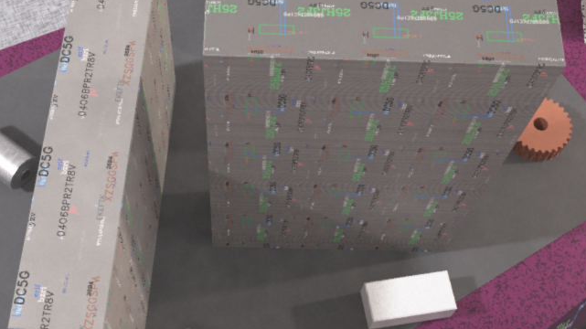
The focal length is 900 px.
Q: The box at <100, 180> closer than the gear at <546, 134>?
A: yes
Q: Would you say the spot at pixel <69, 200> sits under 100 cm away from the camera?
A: yes
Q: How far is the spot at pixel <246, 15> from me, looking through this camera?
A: approximately 49.8 cm
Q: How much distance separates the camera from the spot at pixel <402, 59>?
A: approximately 49.2 cm
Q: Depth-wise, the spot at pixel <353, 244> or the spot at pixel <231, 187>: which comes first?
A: the spot at pixel <231, 187>
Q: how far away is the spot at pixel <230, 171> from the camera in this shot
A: approximately 62.2 cm
